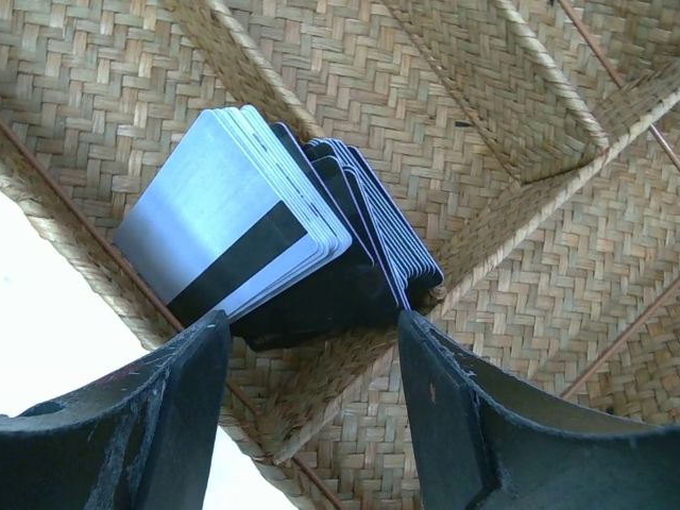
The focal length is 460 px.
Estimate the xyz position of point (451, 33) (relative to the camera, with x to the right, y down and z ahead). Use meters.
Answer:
(0.050, -0.099, 0.207)

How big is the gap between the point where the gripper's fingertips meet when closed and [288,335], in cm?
1.7

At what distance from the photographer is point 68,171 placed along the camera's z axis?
186mm

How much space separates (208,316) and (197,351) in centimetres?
3.0

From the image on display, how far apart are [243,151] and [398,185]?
10.2cm

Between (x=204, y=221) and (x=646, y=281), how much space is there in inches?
9.00

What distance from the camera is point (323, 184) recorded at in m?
0.14

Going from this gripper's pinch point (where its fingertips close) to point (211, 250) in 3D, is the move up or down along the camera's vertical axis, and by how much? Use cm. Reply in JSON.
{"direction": "up", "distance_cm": 2.3}

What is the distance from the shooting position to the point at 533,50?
183mm

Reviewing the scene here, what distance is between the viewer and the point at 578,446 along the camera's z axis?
47mm

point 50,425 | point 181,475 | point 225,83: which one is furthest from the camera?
point 225,83

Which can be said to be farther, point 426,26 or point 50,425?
point 426,26

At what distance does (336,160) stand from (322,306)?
0.158 feet

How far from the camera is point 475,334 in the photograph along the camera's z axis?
223 mm

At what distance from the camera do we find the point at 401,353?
0.14m

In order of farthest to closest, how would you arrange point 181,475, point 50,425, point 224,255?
point 224,255 → point 181,475 → point 50,425

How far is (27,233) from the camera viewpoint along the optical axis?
18.2 cm

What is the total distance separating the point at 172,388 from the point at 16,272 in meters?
0.14

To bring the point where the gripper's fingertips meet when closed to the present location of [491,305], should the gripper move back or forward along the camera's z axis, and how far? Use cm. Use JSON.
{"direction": "forward", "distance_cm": 7.7}

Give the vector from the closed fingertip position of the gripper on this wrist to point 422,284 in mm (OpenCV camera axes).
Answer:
(38, -11, 19)

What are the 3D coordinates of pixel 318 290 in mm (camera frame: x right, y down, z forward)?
(-7, 12, 152)

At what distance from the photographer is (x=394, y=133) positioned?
0.22 metres

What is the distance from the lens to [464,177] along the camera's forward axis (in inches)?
8.87

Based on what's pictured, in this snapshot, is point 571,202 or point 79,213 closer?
point 79,213

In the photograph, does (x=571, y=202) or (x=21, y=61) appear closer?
(x=21, y=61)

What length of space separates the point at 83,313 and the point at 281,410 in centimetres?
9.2

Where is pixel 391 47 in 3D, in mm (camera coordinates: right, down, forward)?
(24, -99, 220)
